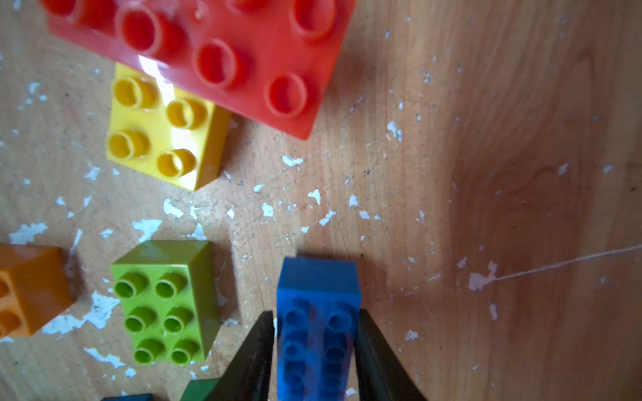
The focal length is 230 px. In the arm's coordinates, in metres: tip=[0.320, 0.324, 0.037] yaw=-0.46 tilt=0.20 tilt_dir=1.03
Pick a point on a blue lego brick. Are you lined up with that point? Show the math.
Blue lego brick: pixel (317, 312)
Spot straight below the gripper: (316, 324)
Offset right in the image: about 0.001 m
Offset up in the image: about 0.012 m
Image right, in the arm's axes = (cos(yaw), sin(yaw)) = (cos(-0.46), sin(-0.46)) = (0.896, -0.444)
Image up, in the arm's axes = (-sin(yaw), cos(yaw)) = (0.444, 0.896)
Move = offset right * image right + offset up * image up = 0.001 * (0.896, -0.444) + 0.012 * (0.444, 0.896) = (0.006, 0.010) m
Target = tip + move = (0.320, 0.324) + (0.006, 0.010) = (0.326, 0.334) m
Distance to move = sqrt(0.006^2 + 0.010^2) = 0.012 m
Lined up (within 0.02 m)? 0.012 < 0.02, so yes
